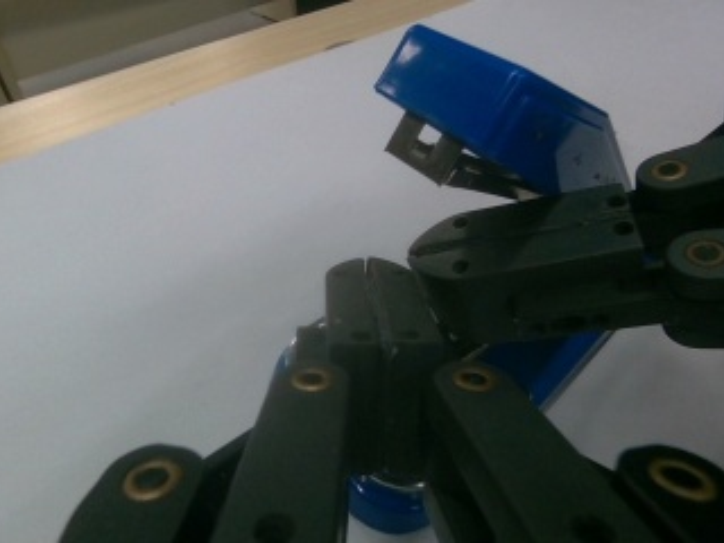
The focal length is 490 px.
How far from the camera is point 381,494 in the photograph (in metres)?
0.11

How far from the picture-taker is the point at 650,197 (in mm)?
90

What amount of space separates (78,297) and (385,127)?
156mm

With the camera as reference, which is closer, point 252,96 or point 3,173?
point 3,173

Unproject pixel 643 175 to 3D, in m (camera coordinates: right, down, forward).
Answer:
(0.049, -0.017, 0.091)

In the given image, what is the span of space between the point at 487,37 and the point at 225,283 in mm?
253

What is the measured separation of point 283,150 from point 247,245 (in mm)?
63

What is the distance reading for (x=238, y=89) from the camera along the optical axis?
25.7cm

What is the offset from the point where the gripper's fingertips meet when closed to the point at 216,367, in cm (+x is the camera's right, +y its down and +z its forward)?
(-4.3, 2.1, 2.9)

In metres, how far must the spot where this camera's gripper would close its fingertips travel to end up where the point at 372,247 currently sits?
0.07

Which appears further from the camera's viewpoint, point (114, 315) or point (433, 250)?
point (114, 315)

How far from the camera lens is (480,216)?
0.09 m

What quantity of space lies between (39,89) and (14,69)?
0.07 m

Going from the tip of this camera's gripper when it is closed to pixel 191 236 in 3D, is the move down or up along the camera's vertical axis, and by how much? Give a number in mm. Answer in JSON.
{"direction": "up", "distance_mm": 21}

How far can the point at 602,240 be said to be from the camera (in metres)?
0.09

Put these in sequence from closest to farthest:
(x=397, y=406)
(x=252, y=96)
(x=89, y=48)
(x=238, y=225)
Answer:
(x=397, y=406) < (x=238, y=225) < (x=252, y=96) < (x=89, y=48)

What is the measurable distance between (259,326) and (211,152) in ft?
0.33

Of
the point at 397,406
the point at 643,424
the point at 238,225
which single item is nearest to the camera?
the point at 397,406

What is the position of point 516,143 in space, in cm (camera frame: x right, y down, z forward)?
(2.7, -2.2, 8.9)

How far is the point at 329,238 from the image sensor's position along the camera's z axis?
185mm

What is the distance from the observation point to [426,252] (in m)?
0.09

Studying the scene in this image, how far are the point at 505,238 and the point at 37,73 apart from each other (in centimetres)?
139.9

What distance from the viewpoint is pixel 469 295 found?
8.7 centimetres

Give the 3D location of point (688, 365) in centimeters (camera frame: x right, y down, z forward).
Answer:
(9.9, 2.9, 15.8)

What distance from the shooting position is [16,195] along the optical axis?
0.19m

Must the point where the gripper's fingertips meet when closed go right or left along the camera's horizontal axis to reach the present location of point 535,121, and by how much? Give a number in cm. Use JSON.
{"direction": "right", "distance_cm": 3.1}

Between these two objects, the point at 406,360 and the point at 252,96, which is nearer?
the point at 406,360
